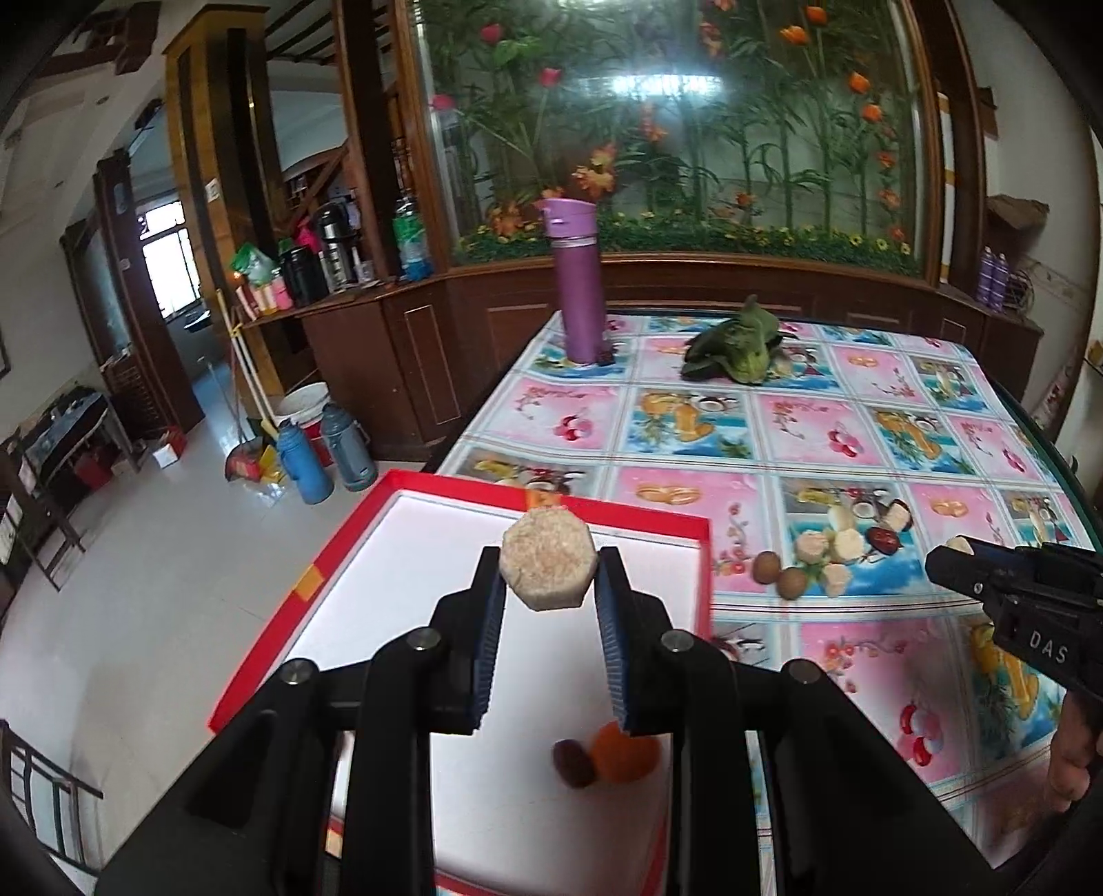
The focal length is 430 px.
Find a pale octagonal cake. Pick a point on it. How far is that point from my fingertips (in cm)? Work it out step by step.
Where the fingertips would meet: at (546, 564), depth ≈ 13.1 cm
Pale octagonal cake: at (547, 566), depth ≈ 10.3 cm
Forward = object depth − fingertip depth = 10.3 − 13.1 = -2.8 cm
Right of the fingertips ≈ 0.0 cm
Down from the fingertips ≈ -0.7 cm
Distance = √(forward² + right² + down²) = √((-2.8)² + 0.0² + (-0.7)²) = 2.9 cm
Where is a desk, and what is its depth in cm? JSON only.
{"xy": [793, 428], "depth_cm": 39.0}
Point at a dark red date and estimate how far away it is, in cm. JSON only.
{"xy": [574, 762], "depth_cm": 16.7}
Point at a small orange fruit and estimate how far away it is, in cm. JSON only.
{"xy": [624, 752], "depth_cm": 16.0}
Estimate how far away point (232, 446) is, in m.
2.125
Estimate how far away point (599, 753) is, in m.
0.163
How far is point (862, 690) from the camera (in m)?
0.173
